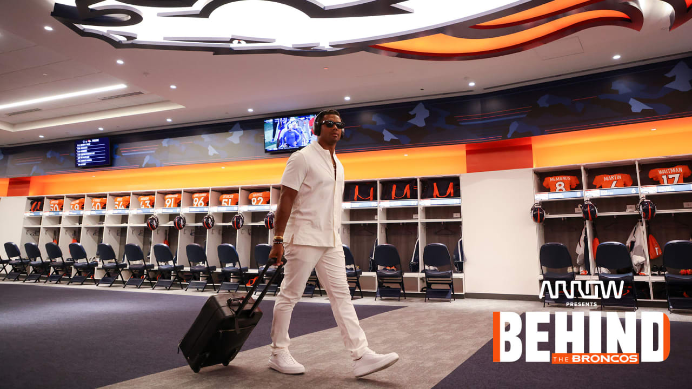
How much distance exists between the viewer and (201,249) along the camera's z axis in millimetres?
7438

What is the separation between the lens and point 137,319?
401cm

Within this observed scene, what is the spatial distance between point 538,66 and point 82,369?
6.37 metres

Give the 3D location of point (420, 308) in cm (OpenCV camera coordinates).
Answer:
(98, 150, 525)

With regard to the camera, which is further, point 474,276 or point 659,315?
point 474,276

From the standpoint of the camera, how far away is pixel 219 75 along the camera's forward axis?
6285 millimetres

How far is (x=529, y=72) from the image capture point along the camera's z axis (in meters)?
6.16

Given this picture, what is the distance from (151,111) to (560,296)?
830 cm

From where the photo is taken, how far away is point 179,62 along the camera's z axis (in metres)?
5.79

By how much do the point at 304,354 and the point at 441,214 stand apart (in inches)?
209

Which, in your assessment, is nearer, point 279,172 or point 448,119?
point 448,119

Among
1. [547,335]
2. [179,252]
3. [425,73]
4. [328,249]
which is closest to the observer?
[328,249]

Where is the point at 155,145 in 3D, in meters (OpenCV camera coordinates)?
(-4.46, -1.16, 9.33)

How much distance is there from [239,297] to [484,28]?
13.8 feet

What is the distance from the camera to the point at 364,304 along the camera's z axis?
18.8ft

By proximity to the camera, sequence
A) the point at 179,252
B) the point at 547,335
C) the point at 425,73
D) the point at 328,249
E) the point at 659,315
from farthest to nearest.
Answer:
the point at 179,252
the point at 425,73
the point at 659,315
the point at 547,335
the point at 328,249

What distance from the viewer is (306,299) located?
6.51m

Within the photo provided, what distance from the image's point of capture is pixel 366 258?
25.4 feet

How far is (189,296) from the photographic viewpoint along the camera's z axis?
653cm

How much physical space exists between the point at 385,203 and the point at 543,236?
8.75ft

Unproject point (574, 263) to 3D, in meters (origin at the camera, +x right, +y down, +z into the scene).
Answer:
(3.66, 1.10, 6.38)

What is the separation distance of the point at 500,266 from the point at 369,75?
12.2 ft

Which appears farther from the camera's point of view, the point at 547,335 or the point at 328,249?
the point at 547,335
